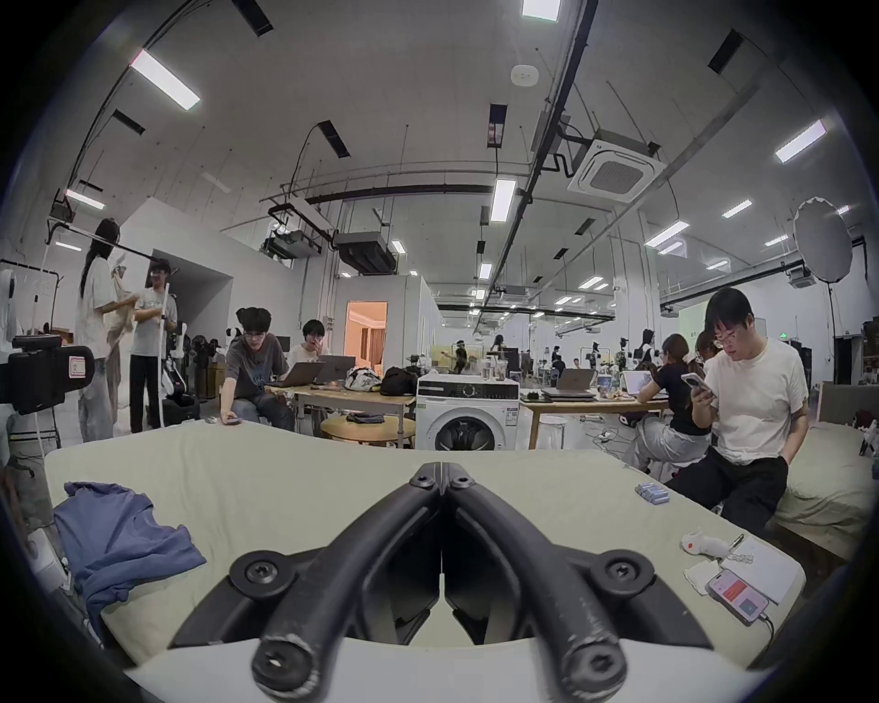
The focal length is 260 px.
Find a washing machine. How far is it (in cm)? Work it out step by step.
Position in the image: (462, 413)
Edge pixels: (416, 411), (518, 415)
Apparent size = sqrt((518 - 416)**2 + (415 - 411)**2) = 102 px
Actual size ~ 57.9 cm
Distance = focal length * actual size / apparent size = 260 * 57.9 / 102 = 147.6 cm
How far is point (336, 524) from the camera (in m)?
0.475
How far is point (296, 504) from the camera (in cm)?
52.2
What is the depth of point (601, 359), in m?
5.774
